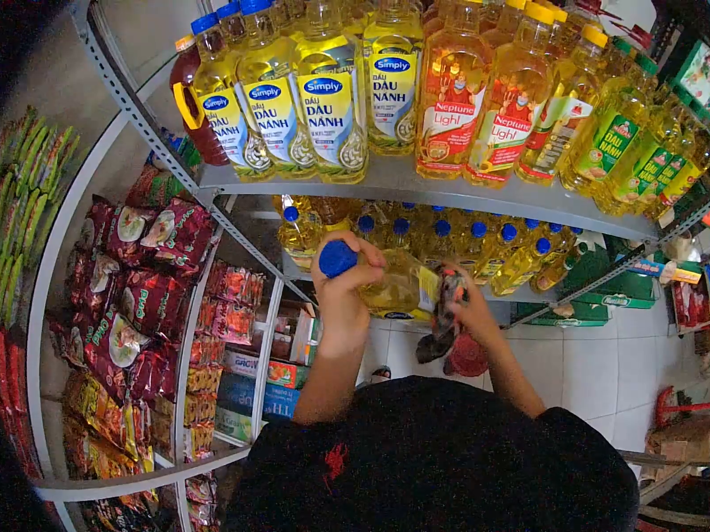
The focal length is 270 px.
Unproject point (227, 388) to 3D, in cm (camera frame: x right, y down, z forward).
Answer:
(-56.9, 52.5, 101.3)

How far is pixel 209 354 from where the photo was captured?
2.556 ft

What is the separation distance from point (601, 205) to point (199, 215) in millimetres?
764

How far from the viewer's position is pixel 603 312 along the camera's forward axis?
99.1cm

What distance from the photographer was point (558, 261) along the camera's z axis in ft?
2.013

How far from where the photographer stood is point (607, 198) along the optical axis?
0.309 meters

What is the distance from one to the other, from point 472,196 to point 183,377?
26.50 inches

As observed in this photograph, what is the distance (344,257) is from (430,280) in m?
0.124

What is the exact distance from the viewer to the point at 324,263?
248 mm

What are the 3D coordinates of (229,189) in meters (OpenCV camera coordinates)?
(-0.228, -0.135, 0.438)

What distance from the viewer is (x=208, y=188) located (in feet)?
1.437

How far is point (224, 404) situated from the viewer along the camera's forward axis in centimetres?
99.4

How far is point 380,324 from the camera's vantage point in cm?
132.6

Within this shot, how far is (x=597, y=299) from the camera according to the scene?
0.964m

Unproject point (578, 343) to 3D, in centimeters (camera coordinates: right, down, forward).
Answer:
(119.6, 43.0, 107.1)
